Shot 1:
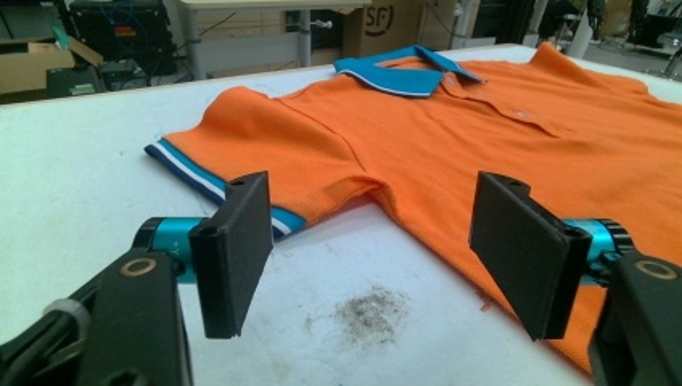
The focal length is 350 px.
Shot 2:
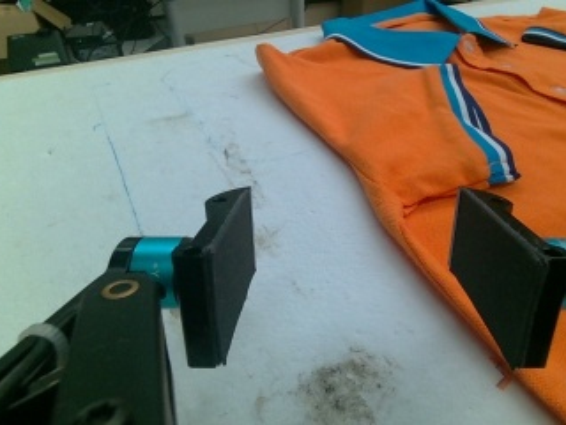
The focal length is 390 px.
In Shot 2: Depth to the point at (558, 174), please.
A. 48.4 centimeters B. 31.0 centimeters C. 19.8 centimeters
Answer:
C. 19.8 centimeters
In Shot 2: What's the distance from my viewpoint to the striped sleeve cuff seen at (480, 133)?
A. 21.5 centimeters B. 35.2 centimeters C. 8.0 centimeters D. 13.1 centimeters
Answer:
A. 21.5 centimeters
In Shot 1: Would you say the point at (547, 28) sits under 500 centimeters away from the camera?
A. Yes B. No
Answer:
A. Yes
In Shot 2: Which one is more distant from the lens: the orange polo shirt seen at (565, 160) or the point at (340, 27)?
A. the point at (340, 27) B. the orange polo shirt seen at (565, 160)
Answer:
A. the point at (340, 27)
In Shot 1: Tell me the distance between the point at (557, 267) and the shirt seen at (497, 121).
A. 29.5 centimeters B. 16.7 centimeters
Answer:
A. 29.5 centimeters
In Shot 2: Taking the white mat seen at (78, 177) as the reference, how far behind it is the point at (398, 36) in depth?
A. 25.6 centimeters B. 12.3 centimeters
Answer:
B. 12.3 centimeters
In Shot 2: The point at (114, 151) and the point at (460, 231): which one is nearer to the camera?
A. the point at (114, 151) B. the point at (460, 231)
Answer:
B. the point at (460, 231)
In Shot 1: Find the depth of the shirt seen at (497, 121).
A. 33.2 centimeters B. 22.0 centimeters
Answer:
A. 33.2 centimeters
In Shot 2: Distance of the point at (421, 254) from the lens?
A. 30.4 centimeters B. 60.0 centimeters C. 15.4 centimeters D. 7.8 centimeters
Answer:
C. 15.4 centimeters
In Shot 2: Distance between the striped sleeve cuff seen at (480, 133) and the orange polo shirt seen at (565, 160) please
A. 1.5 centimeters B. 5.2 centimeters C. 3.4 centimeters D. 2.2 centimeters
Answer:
B. 5.2 centimeters
